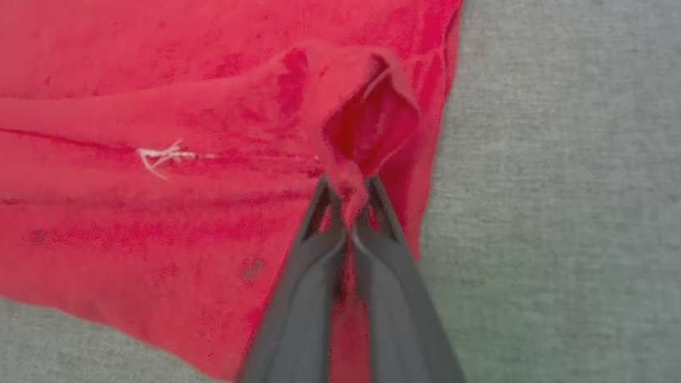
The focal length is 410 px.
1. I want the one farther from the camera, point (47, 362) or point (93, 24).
point (93, 24)
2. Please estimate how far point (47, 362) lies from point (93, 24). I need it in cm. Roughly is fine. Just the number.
13
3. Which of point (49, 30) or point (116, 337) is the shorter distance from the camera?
point (116, 337)
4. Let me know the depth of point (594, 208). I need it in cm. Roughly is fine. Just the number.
12
